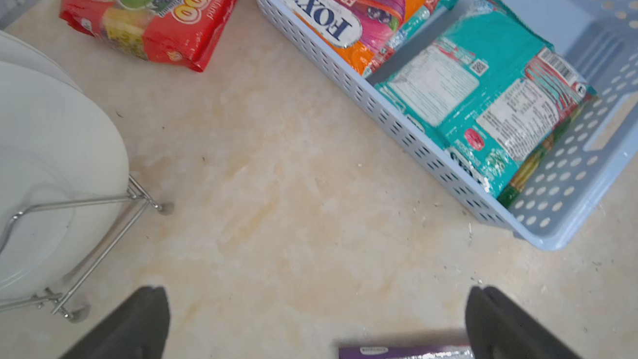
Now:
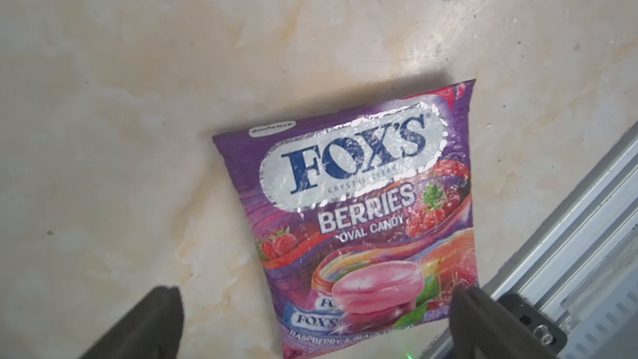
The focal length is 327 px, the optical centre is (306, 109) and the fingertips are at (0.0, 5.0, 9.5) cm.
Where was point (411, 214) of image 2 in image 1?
out of view
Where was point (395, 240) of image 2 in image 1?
out of view
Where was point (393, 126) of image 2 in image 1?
out of view
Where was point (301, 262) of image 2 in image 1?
out of view
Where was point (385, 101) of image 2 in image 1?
[444, 345]
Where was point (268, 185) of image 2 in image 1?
out of view
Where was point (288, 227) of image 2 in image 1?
out of view
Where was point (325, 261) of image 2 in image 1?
out of view
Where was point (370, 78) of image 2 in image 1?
[434, 326]
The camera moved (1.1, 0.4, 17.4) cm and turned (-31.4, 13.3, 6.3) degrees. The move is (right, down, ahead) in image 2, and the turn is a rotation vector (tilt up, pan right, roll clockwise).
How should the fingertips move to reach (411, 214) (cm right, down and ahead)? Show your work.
Match in image 1: out of view, so can't triangulate
Estimated depth ≈ 17.3 cm
Right of the camera ≈ 5.5 cm
Down from the camera ≈ 5.2 cm
From the fingertips = (right, down, depth) - fingertips = (5.5, 5.2, 17.3) - (0.0, 5.0, 9.5) = (5.5, 0.2, 7.8) cm
Is that point where the fingertips would close? no
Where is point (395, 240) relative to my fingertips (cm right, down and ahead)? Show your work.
Match in image 1: out of view, so can't triangulate
Estimated depth ≈ 17.3 cm
Right of the camera ≈ 4.7 cm
Down from the camera ≈ 6.4 cm
From the fingertips = (right, down, depth) - fingertips = (4.7, 6.4, 17.3) - (0.0, 5.0, 9.5) = (4.7, 1.4, 7.8) cm
Is that point where the fingertips would close? no
